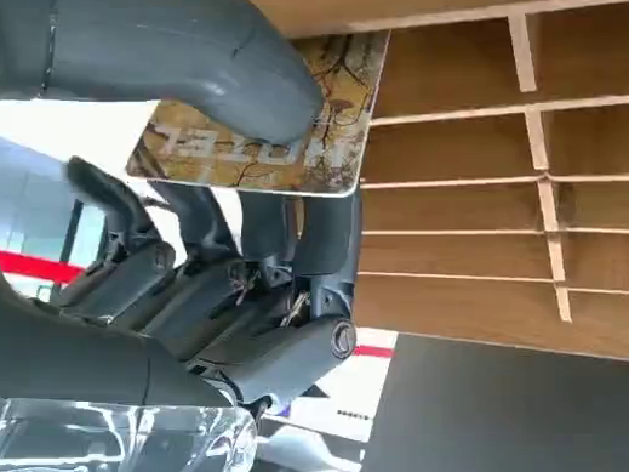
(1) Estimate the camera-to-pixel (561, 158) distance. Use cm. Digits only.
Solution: 14.4
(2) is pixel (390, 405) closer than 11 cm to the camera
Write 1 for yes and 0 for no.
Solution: 0
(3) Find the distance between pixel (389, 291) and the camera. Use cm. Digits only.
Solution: 23.9
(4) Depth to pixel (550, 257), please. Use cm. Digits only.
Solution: 16.6
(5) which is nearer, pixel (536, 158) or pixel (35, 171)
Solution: pixel (536, 158)
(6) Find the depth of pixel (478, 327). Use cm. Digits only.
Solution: 21.4
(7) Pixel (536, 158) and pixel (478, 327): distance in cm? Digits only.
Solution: 9.2
